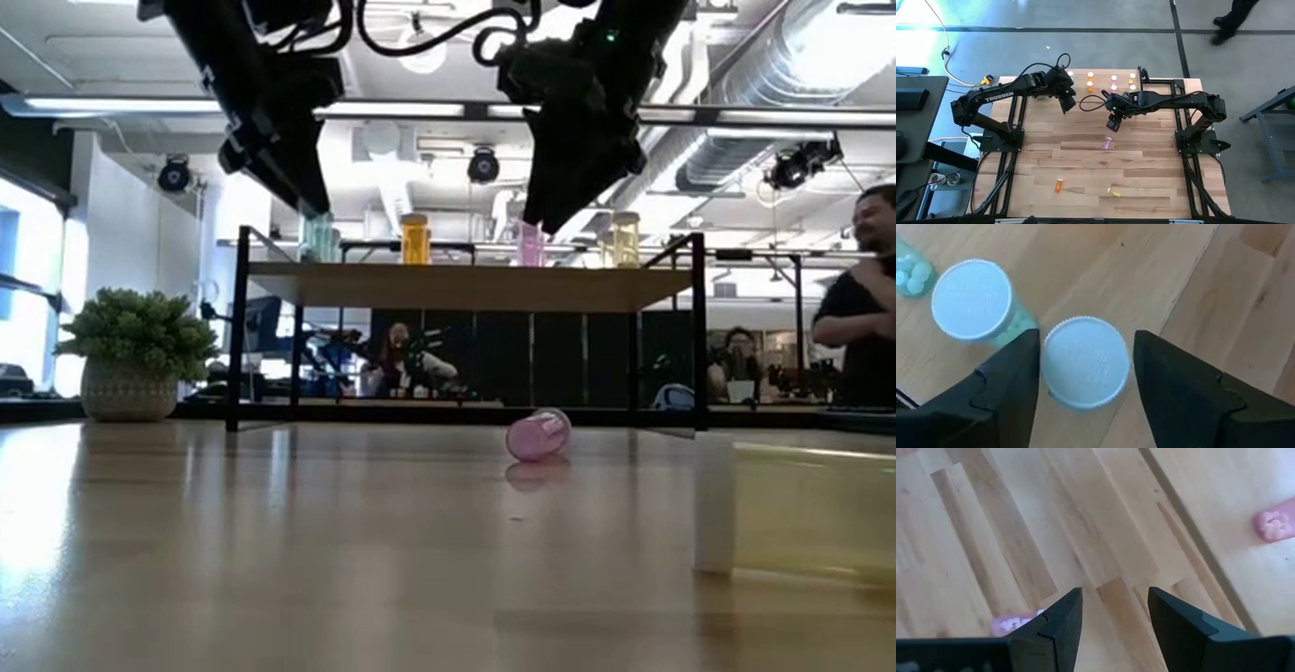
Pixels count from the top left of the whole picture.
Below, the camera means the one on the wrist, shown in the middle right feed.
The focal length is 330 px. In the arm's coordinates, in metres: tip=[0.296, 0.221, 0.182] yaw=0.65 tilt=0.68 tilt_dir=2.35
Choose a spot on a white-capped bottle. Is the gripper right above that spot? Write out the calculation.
White-capped bottle: pixel (1084, 362)
Spot straight below the gripper: (1093, 346)
Offset right in the image ~ -0.003 m
Offset up in the image ~ -0.007 m
Image right, in the arm's axes = (cos(yaw), sin(yaw)) = (cos(0.65), sin(0.65)) = (0.796, 0.605)
Image up, in the arm's axes = (-sin(yaw), cos(yaw)) = (-0.605, 0.796)
Move = offset right * image right + offset up * image up = -0.003 * (0.796, 0.605) + (-0.007) * (-0.605, 0.796) = (0.002, -0.007) m
New position = tip + move = (0.296, 0.221) + (0.002, -0.007) = (0.298, 0.214) m
Length of the move = sqrt(0.002**2 + (-0.007)**2) = 0.007 m
Lined up (within 0.02 m)? 0.007 < 0.02, so yes
